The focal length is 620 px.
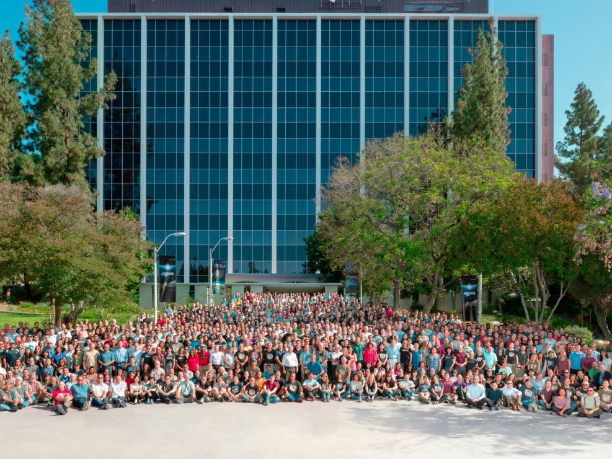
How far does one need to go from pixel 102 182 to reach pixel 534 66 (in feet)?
155

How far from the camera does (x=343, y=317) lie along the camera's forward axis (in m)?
30.5

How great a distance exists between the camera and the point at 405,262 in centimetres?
3452

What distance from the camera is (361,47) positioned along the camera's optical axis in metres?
66.0

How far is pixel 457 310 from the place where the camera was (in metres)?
51.6

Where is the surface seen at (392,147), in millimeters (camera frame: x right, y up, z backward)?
(5003, 4771, -35850)

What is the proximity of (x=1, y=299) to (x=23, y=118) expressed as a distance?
3531 cm

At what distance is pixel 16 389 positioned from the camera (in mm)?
16156

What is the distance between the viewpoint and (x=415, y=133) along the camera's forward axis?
65.7 metres

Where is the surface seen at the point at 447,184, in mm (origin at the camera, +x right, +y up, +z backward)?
(7480, 2368, -32583)

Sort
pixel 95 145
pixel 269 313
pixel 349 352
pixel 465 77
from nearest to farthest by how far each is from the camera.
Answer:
1. pixel 349 352
2. pixel 269 313
3. pixel 95 145
4. pixel 465 77

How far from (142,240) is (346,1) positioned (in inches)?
1792

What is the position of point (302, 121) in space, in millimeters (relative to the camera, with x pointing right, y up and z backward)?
(-334, 11545, -65693)

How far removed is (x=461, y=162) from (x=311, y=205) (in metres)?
33.0

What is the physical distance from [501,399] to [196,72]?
56.0 m

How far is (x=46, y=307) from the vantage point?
5762 centimetres

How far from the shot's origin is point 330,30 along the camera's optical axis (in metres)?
66.5

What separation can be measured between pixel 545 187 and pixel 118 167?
48614 millimetres

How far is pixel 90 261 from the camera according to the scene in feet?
87.7

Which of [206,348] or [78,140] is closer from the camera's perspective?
[206,348]

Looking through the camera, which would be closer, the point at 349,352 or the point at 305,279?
the point at 349,352

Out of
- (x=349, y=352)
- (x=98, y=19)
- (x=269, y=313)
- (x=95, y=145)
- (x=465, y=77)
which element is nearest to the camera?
(x=349, y=352)

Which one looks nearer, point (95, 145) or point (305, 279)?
point (95, 145)
